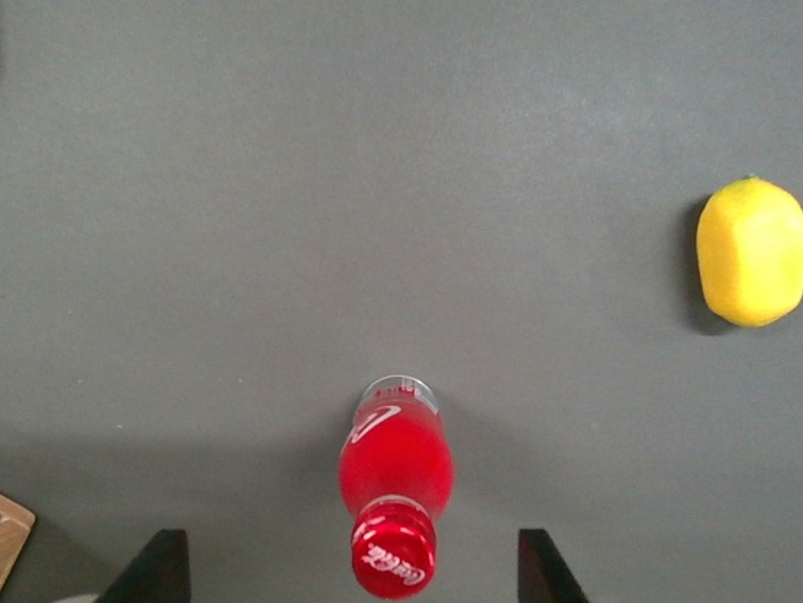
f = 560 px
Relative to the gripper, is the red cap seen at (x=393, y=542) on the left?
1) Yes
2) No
2
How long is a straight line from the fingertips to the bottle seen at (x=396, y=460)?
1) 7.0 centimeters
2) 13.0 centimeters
1
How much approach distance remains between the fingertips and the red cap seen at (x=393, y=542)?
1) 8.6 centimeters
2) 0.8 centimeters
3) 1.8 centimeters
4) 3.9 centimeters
3
